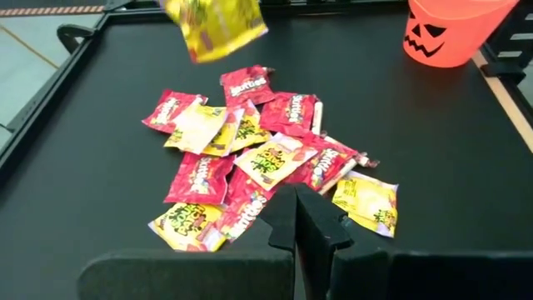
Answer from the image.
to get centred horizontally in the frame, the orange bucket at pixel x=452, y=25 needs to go left.
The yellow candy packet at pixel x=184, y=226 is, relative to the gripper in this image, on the left.
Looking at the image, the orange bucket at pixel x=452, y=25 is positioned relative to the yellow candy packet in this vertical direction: up.
